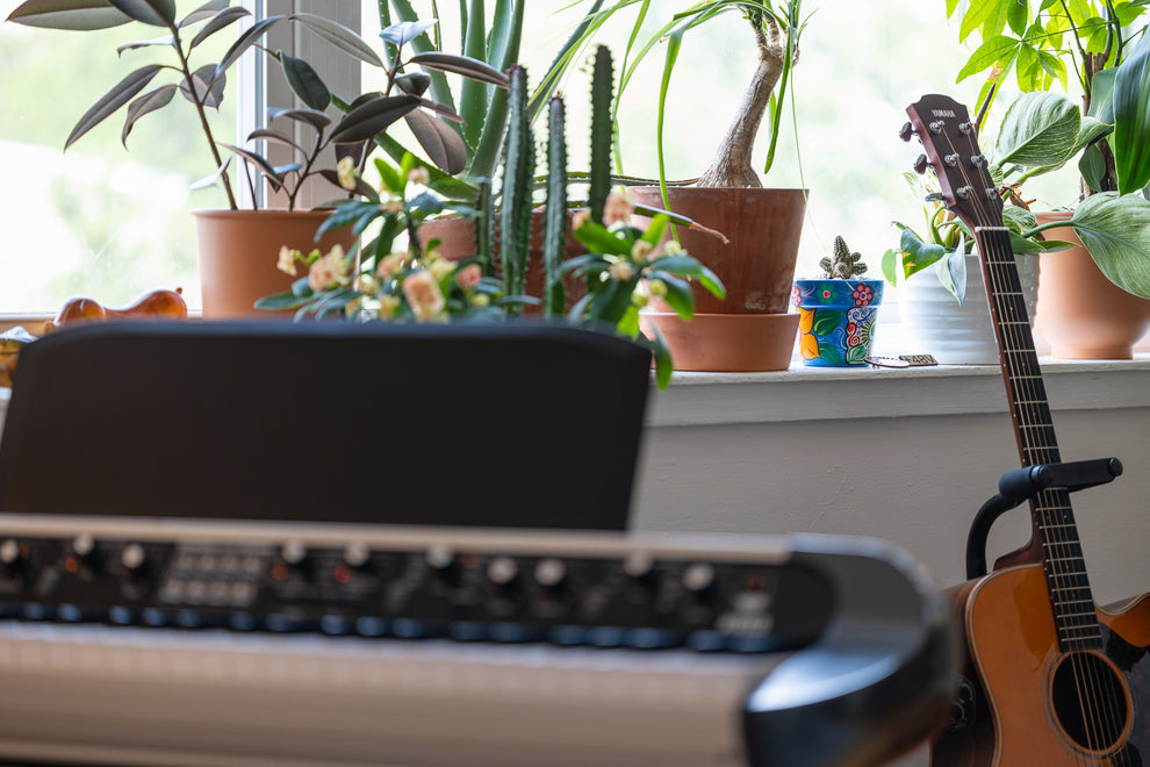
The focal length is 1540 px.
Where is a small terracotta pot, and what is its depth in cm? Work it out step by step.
Position in the image: (725, 339)
Edges: (644, 332), (793, 345)
Size in the image = sqrt((793 - 644)**2 + (345 - 332)**2) = 150 px
True size ~ 16.1 cm
Distance = focal length * true size / size in the image = 1540 * 16.1 / 150 = 165.3 cm
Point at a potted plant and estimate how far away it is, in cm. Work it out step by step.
Position in the image: (476, 281)
Edges: (281, 264), (689, 222)
Size in the image = sqrt((689 - 281)**2 + (264 - 222)**2) = 410 px
True size ~ 35.3 cm
Distance = focal length * true size / size in the image = 1540 * 35.3 / 410 = 132.6 cm
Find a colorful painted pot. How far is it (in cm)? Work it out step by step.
Position in the image: (836, 320)
Edges: (821, 365), (849, 280)
Size in the image = sqrt((849 - 821)**2 + (365 - 280)**2) = 89 px
True size ~ 10.0 cm
Distance = focal length * true size / size in the image = 1540 * 10.0 / 89 = 173.0 cm
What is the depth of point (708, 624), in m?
0.899
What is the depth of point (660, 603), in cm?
90.3
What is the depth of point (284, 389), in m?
1.021
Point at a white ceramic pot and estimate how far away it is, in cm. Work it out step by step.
Position in the image: (956, 319)
Edges: (903, 335), (1037, 285)
Size in the image = sqrt((1037 - 903)**2 + (335 - 285)**2) = 143 px
True size ~ 16.7 cm
Distance = focal length * true size / size in the image = 1540 * 16.7 / 143 = 179.8 cm
